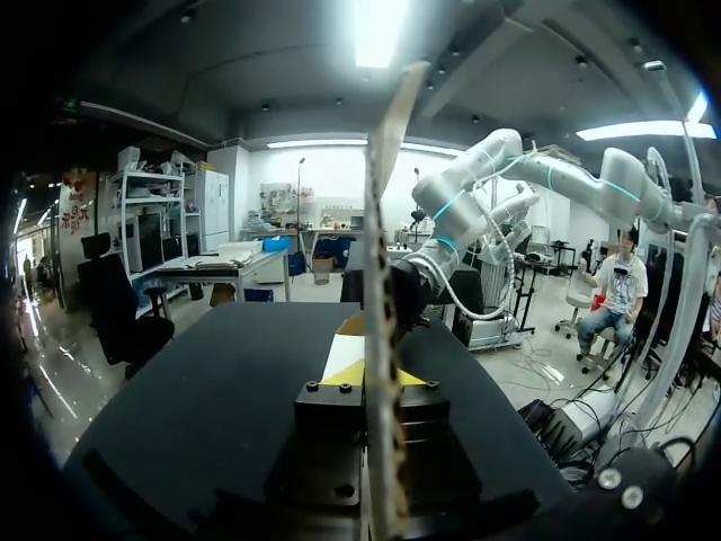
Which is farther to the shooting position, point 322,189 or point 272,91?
point 322,189

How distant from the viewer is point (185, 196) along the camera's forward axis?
2706mm

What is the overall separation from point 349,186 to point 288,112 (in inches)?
79.84

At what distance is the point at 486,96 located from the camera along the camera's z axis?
2779 mm

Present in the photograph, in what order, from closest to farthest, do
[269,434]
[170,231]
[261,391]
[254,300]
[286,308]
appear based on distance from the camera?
[269,434] → [261,391] → [286,308] → [254,300] → [170,231]

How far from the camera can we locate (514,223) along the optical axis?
147.7cm

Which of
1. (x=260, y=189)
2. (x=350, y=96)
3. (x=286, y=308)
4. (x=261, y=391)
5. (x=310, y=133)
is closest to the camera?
(x=261, y=391)

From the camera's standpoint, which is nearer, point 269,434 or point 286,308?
point 269,434

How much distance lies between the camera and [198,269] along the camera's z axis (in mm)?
1167

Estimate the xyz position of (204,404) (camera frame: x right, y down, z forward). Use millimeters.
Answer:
(-266, 201, 270)

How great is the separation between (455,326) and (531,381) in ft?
2.46

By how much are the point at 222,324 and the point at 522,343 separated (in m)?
2.23

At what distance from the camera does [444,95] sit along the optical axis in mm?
2595

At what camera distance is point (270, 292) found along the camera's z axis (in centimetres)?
215.0

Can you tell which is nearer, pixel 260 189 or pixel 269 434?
pixel 269 434

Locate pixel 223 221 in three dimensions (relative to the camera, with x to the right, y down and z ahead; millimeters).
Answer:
(-2621, -1016, 3548)

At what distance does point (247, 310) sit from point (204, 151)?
472.4 cm

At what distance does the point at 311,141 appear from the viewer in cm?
386.5

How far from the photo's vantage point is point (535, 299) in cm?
288.0

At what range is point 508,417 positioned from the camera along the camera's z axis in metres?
0.27

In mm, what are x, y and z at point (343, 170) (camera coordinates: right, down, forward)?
(-568, -2182, 4435)

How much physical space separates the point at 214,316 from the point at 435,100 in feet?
12.89

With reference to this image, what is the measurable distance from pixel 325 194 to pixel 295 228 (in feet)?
2.95
